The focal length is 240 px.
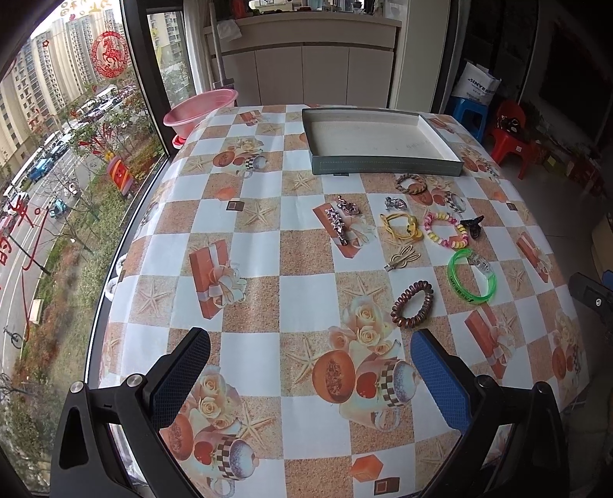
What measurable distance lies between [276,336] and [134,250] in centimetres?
25.1

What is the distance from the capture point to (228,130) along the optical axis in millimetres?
478

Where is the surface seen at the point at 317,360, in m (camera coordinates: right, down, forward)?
(0.011, 0.109, 0.217)

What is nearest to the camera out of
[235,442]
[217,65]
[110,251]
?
[235,442]

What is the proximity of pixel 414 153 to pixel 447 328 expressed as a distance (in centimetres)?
34.3

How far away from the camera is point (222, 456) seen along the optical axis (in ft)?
0.51

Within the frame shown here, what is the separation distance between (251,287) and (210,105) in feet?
4.11

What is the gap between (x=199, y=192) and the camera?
35.1cm

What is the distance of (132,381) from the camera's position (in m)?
0.06

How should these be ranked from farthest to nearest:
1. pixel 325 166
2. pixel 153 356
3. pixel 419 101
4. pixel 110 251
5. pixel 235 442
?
pixel 419 101
pixel 110 251
pixel 325 166
pixel 153 356
pixel 235 442

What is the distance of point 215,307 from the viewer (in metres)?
0.25

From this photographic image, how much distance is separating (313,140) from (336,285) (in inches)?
12.33

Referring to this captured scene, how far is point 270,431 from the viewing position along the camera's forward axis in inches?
6.86

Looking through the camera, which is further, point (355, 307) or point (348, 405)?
point (355, 307)

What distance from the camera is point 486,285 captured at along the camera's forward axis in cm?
25.5

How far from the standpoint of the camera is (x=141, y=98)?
0.80 meters

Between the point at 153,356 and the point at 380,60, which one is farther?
the point at 380,60

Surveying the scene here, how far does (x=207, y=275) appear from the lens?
0.883ft

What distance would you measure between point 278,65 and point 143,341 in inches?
62.83

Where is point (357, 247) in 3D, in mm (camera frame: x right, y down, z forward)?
(64, -2, 294)

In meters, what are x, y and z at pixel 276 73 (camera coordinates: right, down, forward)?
(-0.193, -1.134, 1.230)

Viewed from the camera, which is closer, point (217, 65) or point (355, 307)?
point (355, 307)

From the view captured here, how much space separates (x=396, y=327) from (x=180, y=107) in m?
1.40
